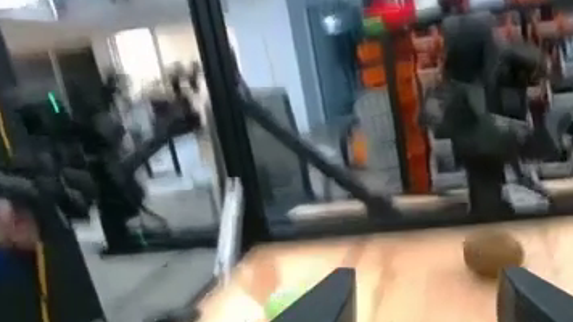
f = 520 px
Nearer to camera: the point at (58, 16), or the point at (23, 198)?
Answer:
the point at (23, 198)
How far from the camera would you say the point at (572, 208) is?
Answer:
around 0.7 m
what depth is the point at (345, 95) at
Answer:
around 4.1 m
